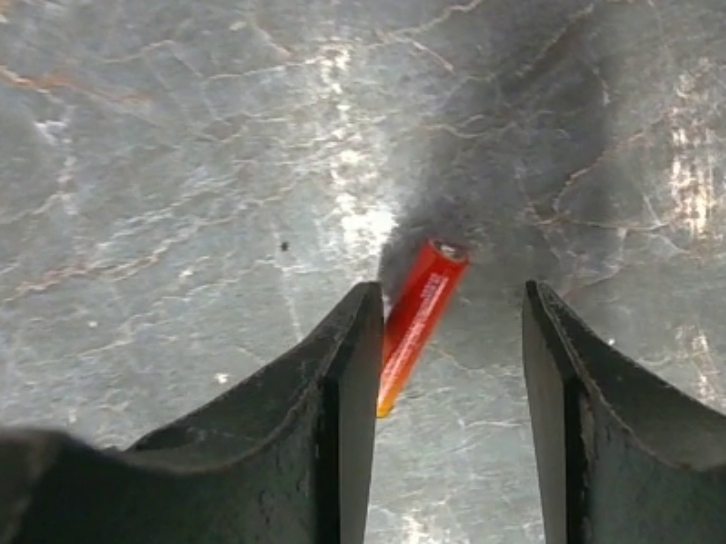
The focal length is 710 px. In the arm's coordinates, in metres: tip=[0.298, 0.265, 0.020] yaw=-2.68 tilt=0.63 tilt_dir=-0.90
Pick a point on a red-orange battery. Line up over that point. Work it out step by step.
Red-orange battery: pixel (423, 302)
Where the gripper would land: (453, 295)
Offset right in the picture ≈ -0.007 m
Offset up in the picture ≈ -0.002 m
Picture right, in the arm's axes = (cos(yaw), sin(yaw)) = (cos(-2.68), sin(-2.68)) = (-0.895, -0.445)
Picture up, in the arm's axes = (-sin(yaw), cos(yaw)) = (0.445, -0.895)
Move = offset right * picture right + offset up * picture up = -0.007 * (-0.895, -0.445) + (-0.002) * (0.445, -0.895) = (0.005, 0.005) m
Goal = tip + move = (0.298, 0.265) + (0.005, 0.005) = (0.303, 0.270) m
Length of the move = sqrt(0.005^2 + 0.005^2) = 0.007 m
Lined up before moving (within 0.02 m)? 0.007 < 0.02, so yes
